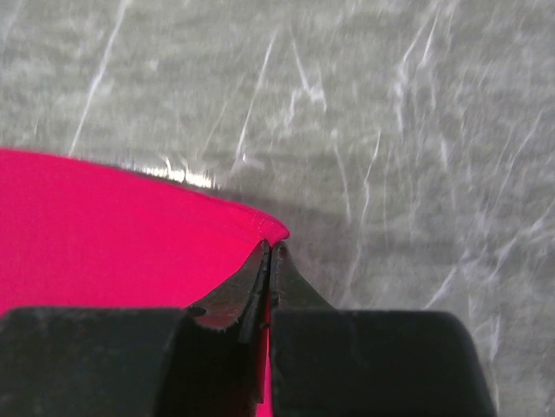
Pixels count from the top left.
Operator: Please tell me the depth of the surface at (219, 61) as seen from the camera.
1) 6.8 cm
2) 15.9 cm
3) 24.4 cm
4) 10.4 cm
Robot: 3
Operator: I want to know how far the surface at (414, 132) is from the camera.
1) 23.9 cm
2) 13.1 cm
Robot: 1
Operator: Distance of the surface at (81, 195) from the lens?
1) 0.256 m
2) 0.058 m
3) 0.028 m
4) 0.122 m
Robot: 1
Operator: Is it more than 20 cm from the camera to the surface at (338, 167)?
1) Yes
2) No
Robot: 1
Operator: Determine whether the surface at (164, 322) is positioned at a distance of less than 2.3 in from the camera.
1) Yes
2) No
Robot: 1
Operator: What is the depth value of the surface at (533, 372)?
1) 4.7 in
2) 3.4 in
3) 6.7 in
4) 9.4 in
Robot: 4
